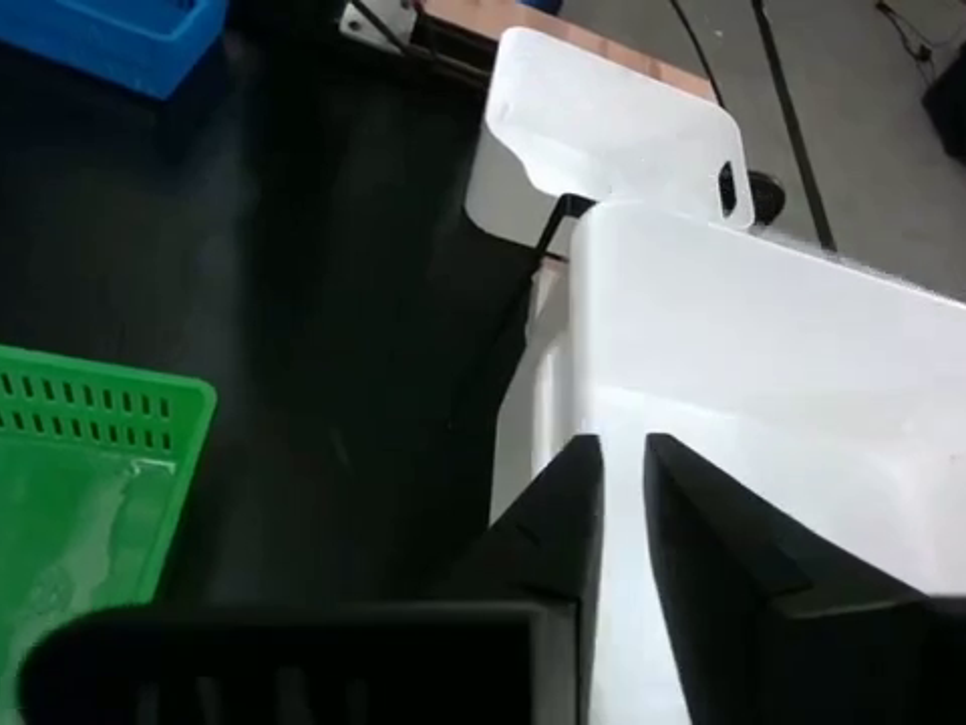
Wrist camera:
Lateral offset, tool tip to the blue basket seen at (x=133, y=41)?
Options: 26.4 centimetres right | 26.4 centimetres left

26.4 centimetres left

Need the vertical delta between the gripper's pointing axis and the blue basket seen at (x=133, y=41) in end-effector coordinates.
Options: 9.8 centimetres down | 9.8 centimetres up

9.8 centimetres up

For the green basket seen at (x=67, y=433), what's the left/right correction for the gripper?
Options: 23.3 centimetres right | 23.3 centimetres left

23.3 centimetres left

How far should I advance the hand so its fingertips are level with the green basket seen at (x=67, y=433)?
Options: 7.5 centimetres | 15.9 centimetres

15.9 centimetres

How far into the scene is the blue basket seen at (x=133, y=41), counting from the camera?
Options: 20.5 centimetres | 37.1 centimetres

37.1 centimetres

